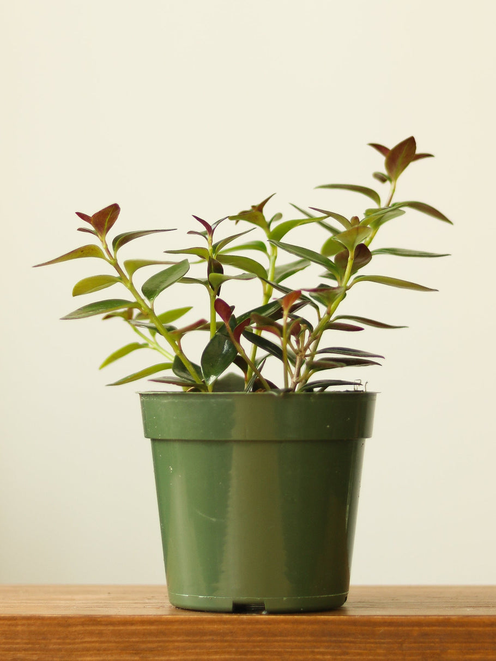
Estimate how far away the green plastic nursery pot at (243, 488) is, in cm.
84.6
